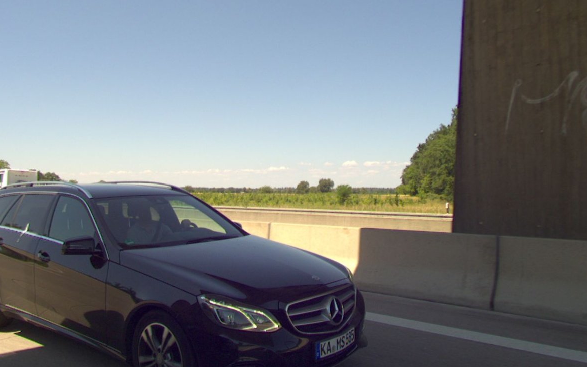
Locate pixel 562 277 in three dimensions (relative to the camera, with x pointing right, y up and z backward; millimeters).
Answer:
(2909, -992, -5774)

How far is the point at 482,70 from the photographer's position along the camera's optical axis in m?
7.08

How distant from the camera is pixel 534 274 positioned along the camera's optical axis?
5.95 meters

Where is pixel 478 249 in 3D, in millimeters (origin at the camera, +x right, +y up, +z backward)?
(2215, -774, -6315)

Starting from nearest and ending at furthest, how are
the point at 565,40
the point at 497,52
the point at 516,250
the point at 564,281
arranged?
the point at 564,281 < the point at 516,250 < the point at 565,40 < the point at 497,52

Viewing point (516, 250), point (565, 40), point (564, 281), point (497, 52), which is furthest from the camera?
point (497, 52)

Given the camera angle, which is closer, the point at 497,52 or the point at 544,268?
the point at 544,268

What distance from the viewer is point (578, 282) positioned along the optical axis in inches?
224

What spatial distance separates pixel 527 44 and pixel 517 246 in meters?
2.58

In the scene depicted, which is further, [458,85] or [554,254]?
[458,85]

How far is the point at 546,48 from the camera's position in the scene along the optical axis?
6643 mm

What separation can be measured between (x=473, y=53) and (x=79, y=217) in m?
5.86

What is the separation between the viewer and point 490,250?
246 inches

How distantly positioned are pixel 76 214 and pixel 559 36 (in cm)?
668

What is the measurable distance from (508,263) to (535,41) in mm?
2795

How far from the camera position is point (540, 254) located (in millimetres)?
5934

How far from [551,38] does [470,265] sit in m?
2.98

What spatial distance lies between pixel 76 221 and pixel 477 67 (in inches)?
230

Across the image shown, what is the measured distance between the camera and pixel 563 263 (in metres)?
5.79

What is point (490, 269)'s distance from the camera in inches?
245

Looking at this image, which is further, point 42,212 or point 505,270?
point 42,212

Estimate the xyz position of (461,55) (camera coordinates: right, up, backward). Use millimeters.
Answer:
(2314, 1740, -7208)

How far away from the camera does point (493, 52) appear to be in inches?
275
